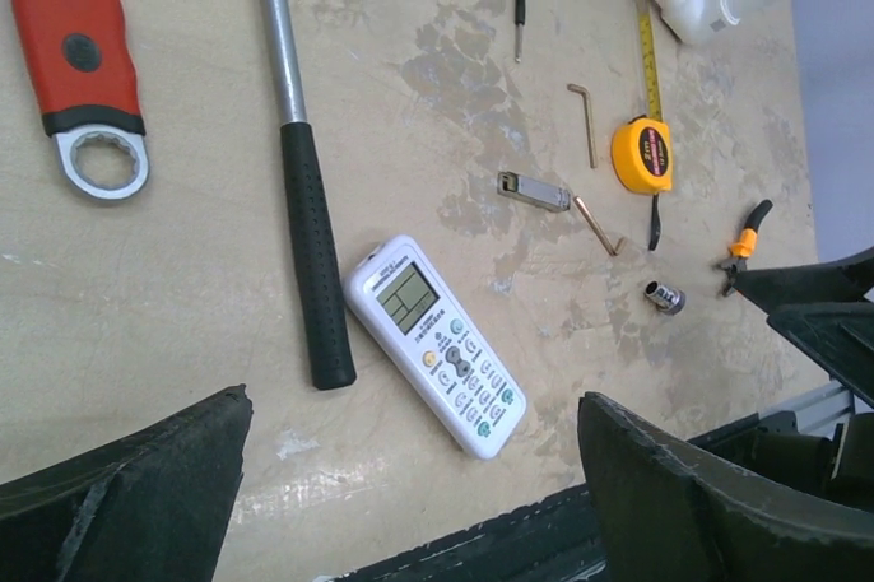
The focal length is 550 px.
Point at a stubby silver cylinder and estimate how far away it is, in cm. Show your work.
Location: (666, 296)
Endpoints: (645, 292), (684, 306)
Span in pixels = √((684 - 645)² + (306 - 292)²) = 41 px
True span ≈ 3.5 cm
Distance from the camera = focal length · true span / span in pixels = 550 · 3.5 / 41 = 47.0 cm
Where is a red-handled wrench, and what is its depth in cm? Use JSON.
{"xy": [80, 69], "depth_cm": 20.3}
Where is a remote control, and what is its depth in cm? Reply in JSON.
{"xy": [407, 308], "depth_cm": 27.9}
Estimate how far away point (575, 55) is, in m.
0.411
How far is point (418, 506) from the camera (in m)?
0.299
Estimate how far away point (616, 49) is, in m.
0.445
